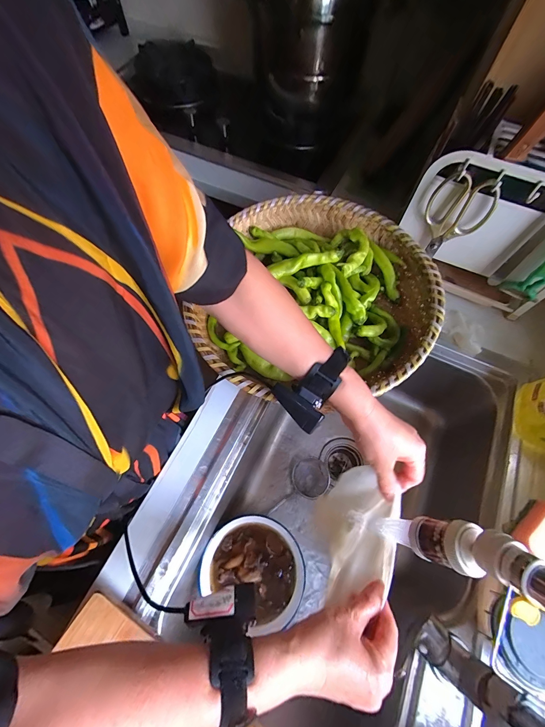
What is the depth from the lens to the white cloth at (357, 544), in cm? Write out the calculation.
Edge pixels: (357, 466), (357, 593)
Physical size across the line of sight ≈ 17.9 cm
Size in the image = 593 − 466 = 127 px
Focal length ≈ 300 px
Distance from the camera = focal length × physical size / size in the image = 300 × 17.9 / 127 = 42.3 cm
